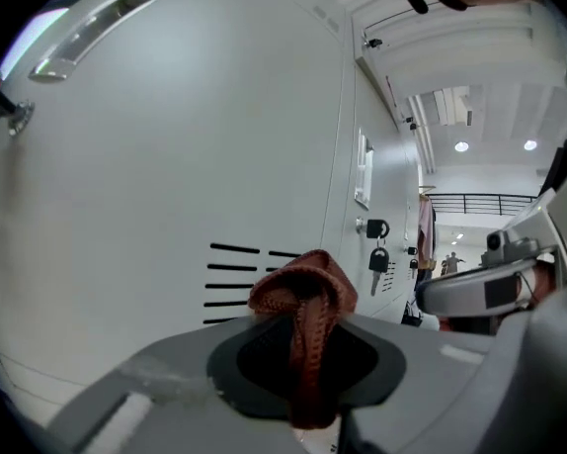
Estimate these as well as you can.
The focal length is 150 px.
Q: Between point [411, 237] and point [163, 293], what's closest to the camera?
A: Point [163, 293] is nearer the lens.
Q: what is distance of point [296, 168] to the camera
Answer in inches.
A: 4.0 inches or so.
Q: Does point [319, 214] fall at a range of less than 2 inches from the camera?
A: no
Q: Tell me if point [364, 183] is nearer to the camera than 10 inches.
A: yes
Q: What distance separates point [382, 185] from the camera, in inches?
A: Maybe 8.1 inches.
